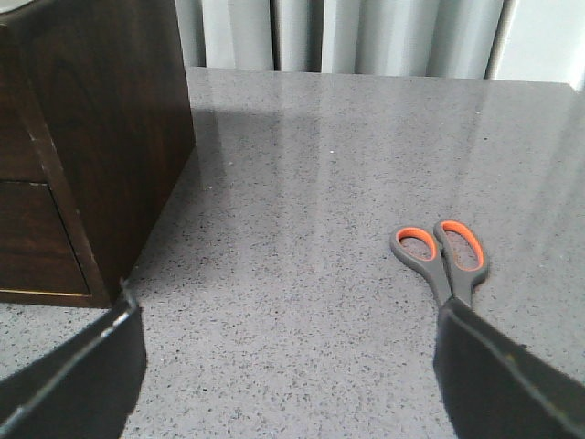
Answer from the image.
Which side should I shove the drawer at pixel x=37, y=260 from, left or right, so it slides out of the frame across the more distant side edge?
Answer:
Left
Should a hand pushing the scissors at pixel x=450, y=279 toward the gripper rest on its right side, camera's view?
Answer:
Yes
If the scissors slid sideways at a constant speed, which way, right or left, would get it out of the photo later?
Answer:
Left
